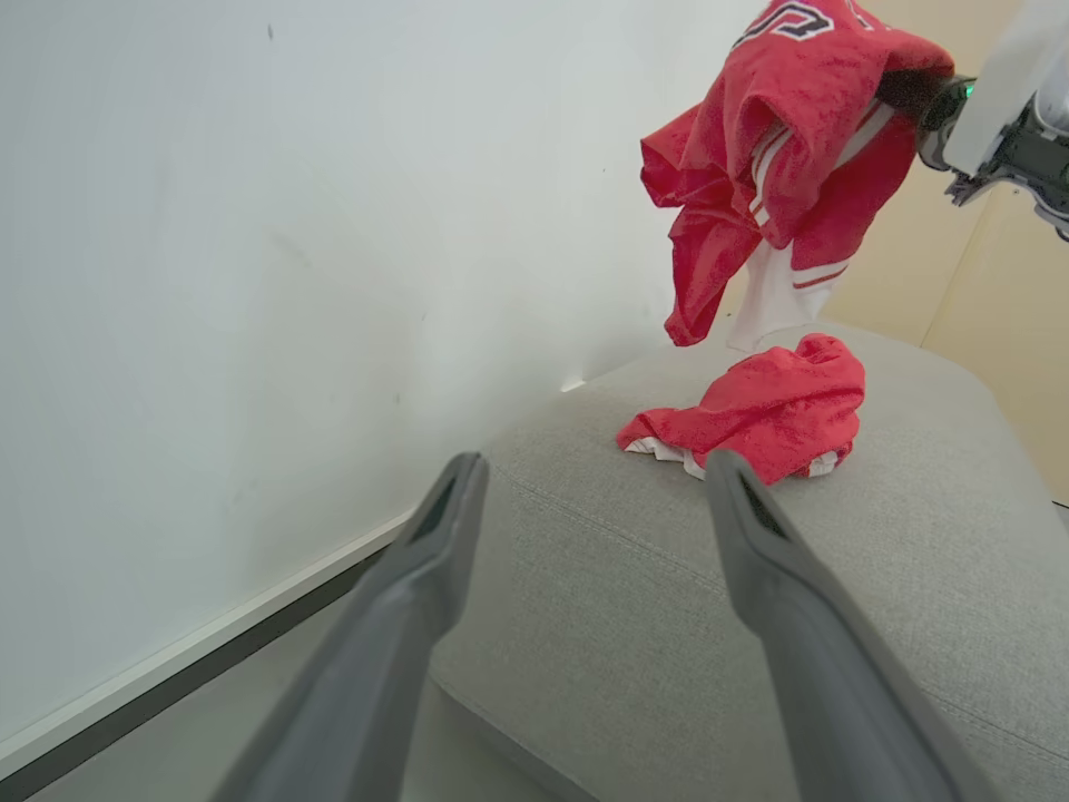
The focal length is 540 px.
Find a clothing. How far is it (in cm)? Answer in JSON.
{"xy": [773, 413], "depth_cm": 42.4}
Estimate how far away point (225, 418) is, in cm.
47.2
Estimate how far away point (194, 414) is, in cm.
44.5
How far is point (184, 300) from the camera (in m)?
0.405
